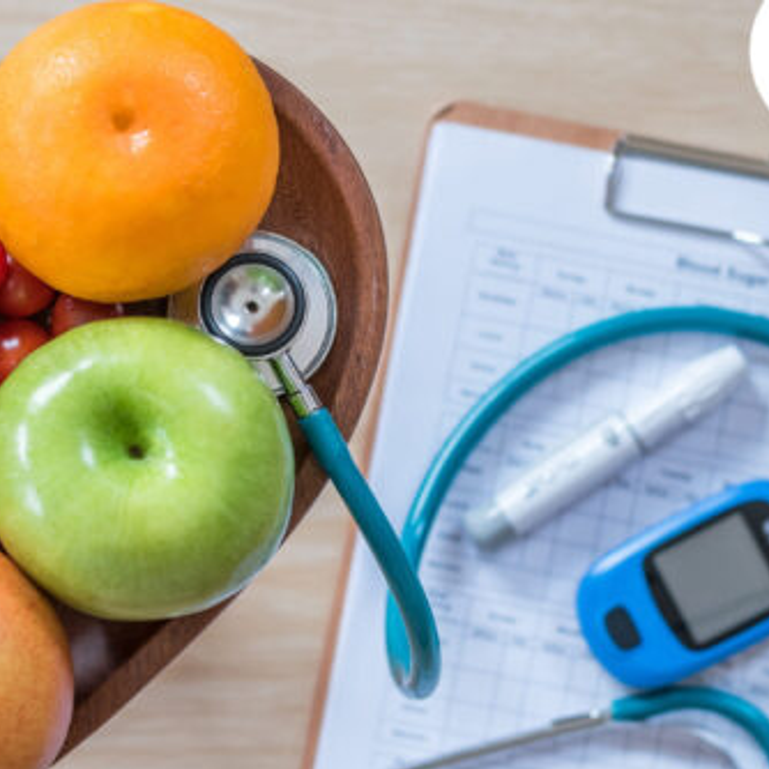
Of the surface at (x=406, y=35) and the green apple at (x=136, y=468), which lies nearer to the camera?

The green apple at (x=136, y=468).

Between the green apple at (x=136, y=468) and the wooden tray at (x=344, y=381), what's the distance (mm)?

71mm.

How far apart are the surface at (x=443, y=130) and the lancing device at (x=606, y=450) in real space, point to point (mm)?

108mm.

Length of the straight line joining the surface at (x=625, y=311) and the surface at (x=498, y=480) (mm)?

64mm.

What depth would a depth sensor at the camera report for the lancing device (mm)?

564mm.

